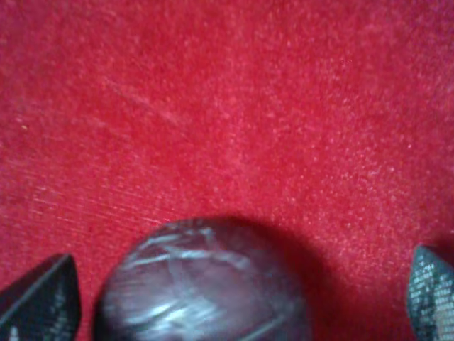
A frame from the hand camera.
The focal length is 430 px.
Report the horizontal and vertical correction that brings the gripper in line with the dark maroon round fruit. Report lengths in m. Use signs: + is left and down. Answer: [0.010, -0.009]
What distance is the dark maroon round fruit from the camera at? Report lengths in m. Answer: 0.106
